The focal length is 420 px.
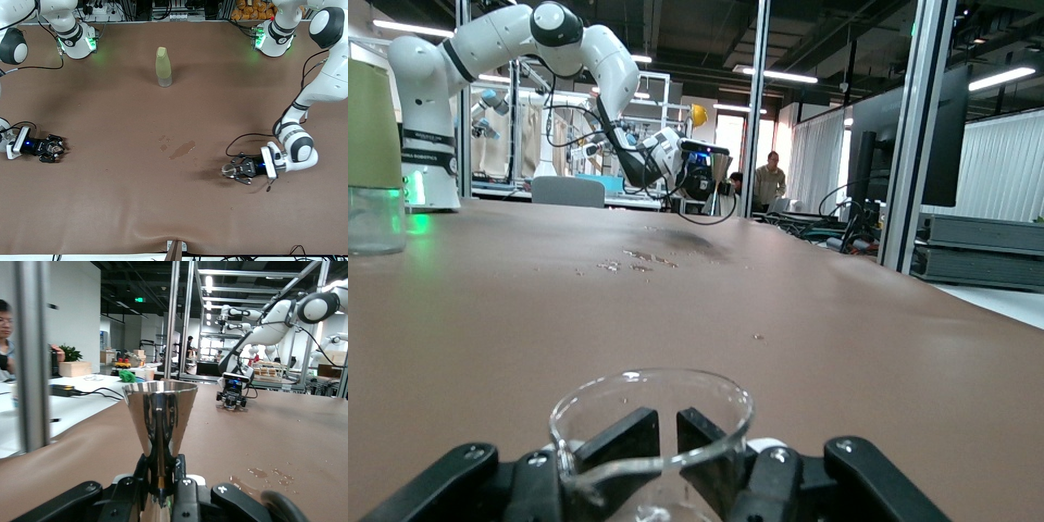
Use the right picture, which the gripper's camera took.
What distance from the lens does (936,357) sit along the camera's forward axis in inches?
13.46

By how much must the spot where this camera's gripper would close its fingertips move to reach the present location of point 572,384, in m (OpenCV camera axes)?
(-0.064, 0.012, 0.084)

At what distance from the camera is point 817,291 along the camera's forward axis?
0.544 meters

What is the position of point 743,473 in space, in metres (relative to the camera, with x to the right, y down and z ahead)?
(0.012, 0.057, 0.114)

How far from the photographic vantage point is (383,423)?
0.195 meters

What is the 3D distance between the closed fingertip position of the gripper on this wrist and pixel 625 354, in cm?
13.8

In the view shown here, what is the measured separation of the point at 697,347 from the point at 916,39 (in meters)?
0.636

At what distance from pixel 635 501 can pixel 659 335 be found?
0.237 meters

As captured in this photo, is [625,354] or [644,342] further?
[644,342]

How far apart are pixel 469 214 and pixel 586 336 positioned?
36.65 inches

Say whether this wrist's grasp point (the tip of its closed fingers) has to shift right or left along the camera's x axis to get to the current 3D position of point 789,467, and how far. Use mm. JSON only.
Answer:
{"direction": "right", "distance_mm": 34}

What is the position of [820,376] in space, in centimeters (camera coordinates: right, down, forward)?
(8.4, 7.8, 28.9)

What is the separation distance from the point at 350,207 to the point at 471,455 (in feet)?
1.853

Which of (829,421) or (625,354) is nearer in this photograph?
(829,421)

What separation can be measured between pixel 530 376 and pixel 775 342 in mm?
192

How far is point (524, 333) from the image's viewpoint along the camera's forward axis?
31.9cm

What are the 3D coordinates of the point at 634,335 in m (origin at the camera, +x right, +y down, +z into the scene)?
(-0.051, 0.058, 0.336)

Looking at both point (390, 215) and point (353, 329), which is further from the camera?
point (390, 215)

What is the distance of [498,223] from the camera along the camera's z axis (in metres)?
0.959

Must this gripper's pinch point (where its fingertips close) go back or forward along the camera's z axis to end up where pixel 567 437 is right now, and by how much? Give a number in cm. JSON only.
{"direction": "back", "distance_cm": 3.5}

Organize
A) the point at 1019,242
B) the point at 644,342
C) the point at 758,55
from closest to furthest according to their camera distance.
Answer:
1. the point at 644,342
2. the point at 1019,242
3. the point at 758,55

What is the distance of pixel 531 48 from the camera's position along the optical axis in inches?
37.71

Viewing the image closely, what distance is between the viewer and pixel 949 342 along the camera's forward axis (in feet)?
1.267

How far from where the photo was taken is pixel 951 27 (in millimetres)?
636

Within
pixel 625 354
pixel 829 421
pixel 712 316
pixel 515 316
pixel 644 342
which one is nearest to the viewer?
pixel 829 421

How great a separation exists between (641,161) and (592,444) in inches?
30.75

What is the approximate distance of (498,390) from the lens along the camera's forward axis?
23.4cm
